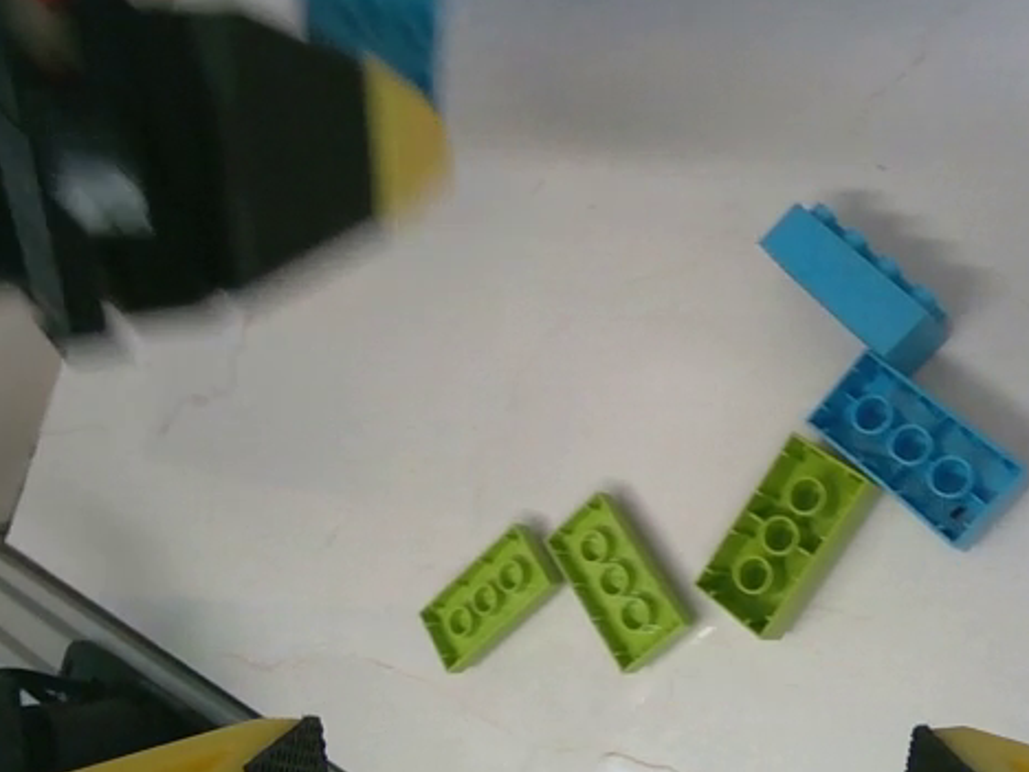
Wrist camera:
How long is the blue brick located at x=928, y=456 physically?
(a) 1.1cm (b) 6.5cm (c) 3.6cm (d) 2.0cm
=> b
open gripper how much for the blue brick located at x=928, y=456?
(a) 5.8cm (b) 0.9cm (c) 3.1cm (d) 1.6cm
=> c
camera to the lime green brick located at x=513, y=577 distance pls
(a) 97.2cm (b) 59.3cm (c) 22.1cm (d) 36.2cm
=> d
